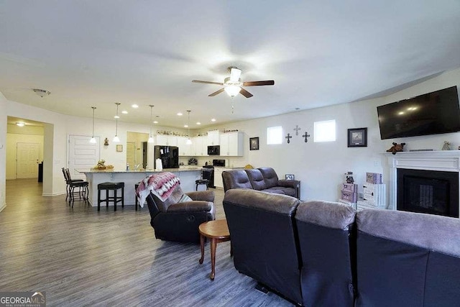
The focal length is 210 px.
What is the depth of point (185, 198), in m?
3.52
